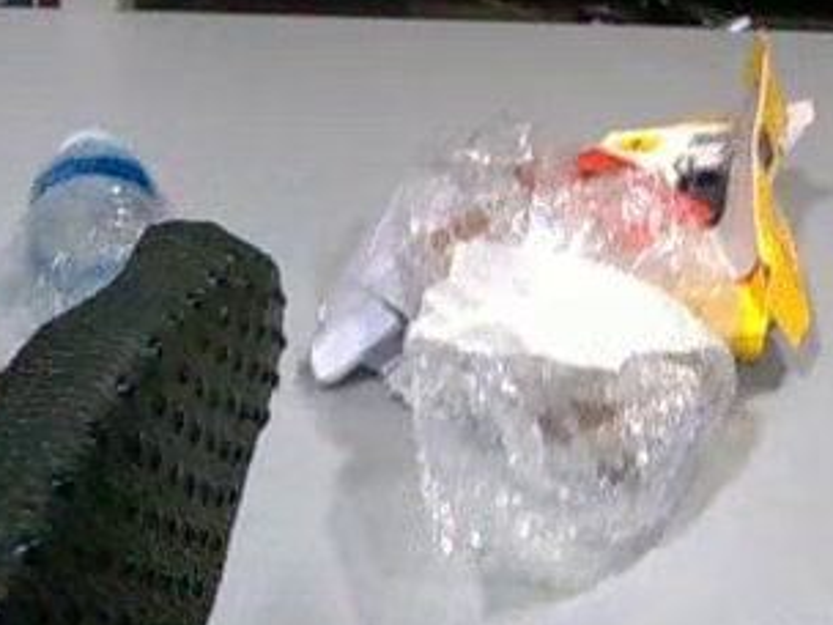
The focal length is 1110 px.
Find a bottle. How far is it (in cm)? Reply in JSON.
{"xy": [94, 198], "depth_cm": 40.7}
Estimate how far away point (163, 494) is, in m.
0.07
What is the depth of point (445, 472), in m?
0.30
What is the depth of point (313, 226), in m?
0.49
